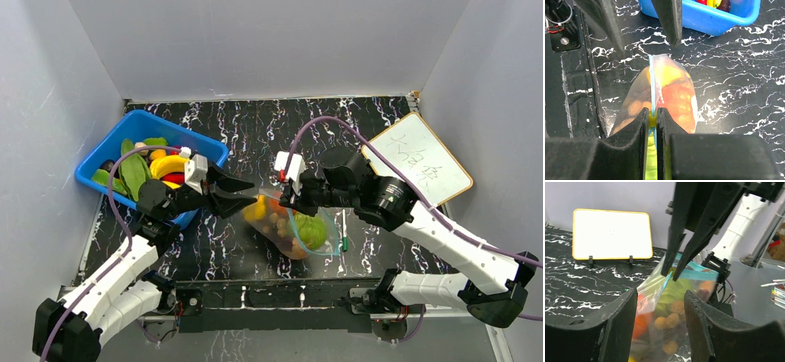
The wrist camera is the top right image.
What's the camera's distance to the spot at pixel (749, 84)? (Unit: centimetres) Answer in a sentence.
The distance between the lens and the spot at pixel (749, 84) is 47.0 centimetres.
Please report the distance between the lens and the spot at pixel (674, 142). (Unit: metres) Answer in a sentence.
The estimated depth of the spot at pixel (674, 142) from the camera is 0.034 metres.
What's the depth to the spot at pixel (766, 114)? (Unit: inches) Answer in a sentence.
Relative to the camera, the spot at pixel (766, 114) sits at a depth of 18.2 inches.
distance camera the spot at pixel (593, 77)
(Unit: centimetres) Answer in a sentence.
In camera coordinates, the spot at pixel (593, 77) has a depth of 41.5 centimetres.
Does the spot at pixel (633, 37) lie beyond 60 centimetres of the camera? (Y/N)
N
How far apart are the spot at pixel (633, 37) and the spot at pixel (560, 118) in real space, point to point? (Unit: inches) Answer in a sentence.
The segment joining the spot at pixel (633, 37) and the spot at pixel (560, 118) has a length of 10.9 inches.
